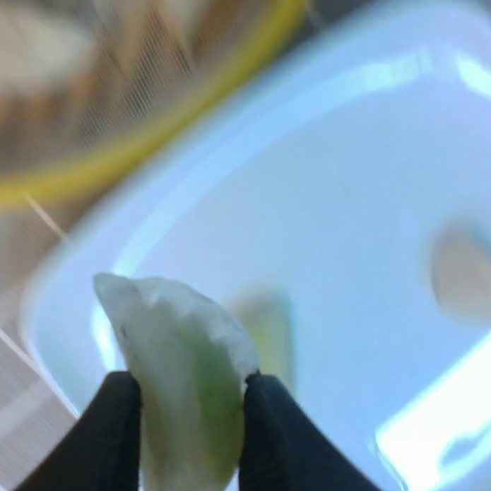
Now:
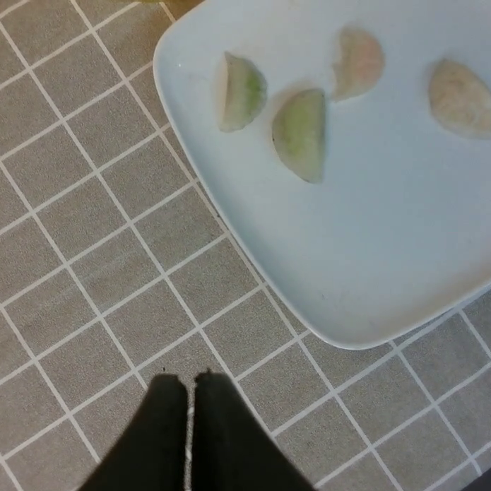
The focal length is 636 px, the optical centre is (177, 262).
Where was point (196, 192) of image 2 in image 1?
hidden
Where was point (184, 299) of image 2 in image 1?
out of view
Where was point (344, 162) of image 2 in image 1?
[329, 391]
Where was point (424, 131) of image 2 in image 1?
[433, 327]
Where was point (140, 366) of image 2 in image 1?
out of view
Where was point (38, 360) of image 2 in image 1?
out of view
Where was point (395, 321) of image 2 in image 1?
out of view
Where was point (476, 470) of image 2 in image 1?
out of view
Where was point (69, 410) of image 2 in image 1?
out of view
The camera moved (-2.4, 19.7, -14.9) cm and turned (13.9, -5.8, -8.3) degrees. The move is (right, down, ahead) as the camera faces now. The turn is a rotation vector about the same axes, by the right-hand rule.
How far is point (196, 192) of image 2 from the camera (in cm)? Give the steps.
Same point in image 1: hidden, so can't triangulate
Depth by eye ~ 40.1 cm
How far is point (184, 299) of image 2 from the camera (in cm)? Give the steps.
Same point in image 1: out of view, so can't triangulate
Depth by eye ~ 39.5 cm
